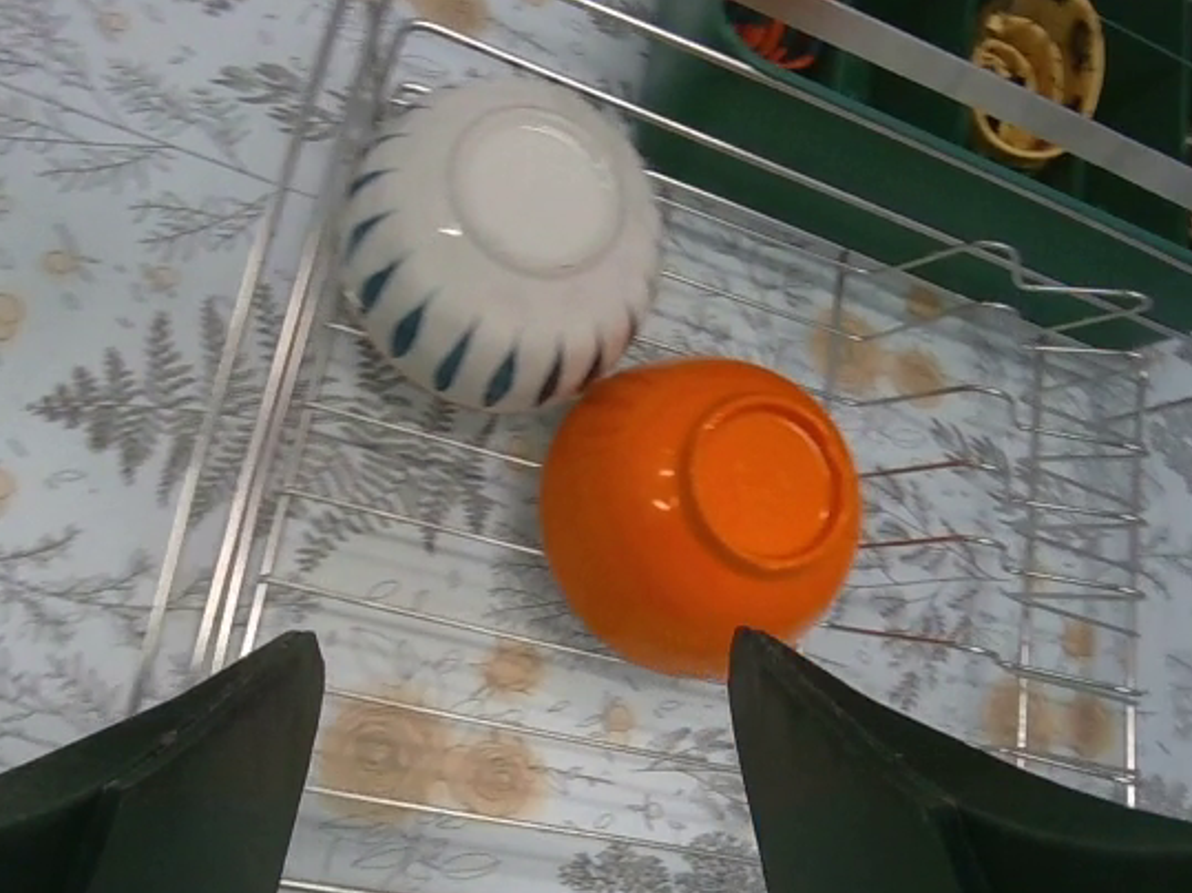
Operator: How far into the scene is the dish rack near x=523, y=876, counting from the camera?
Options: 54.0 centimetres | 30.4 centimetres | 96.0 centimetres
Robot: 30.4 centimetres
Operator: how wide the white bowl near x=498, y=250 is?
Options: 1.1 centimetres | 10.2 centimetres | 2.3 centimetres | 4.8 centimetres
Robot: 10.2 centimetres
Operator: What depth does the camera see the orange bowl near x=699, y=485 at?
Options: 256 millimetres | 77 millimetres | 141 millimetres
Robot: 256 millimetres
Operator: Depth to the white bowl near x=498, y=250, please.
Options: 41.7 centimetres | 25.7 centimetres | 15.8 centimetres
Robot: 25.7 centimetres
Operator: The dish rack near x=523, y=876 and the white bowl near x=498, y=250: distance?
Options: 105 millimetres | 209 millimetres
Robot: 209 millimetres
